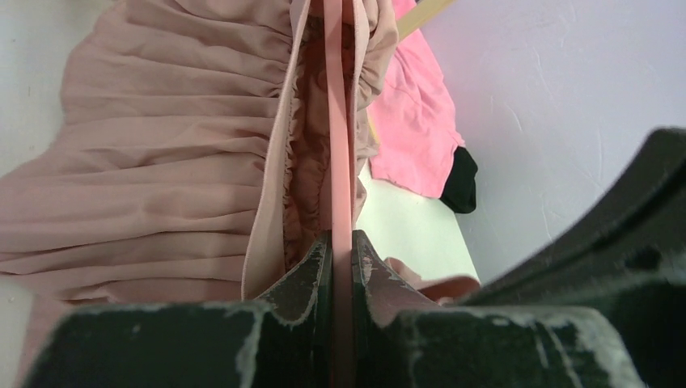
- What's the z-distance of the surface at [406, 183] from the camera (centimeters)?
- Close to 58.0 cm.
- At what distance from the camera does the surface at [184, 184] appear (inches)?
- I'd estimate 9.0 in.
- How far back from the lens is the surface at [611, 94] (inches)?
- Depth: 23.7 in.
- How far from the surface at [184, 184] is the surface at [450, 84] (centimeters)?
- Close to 69.5 cm.
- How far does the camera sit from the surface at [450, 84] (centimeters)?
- About 78.6 cm.
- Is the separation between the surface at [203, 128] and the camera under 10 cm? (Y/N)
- N
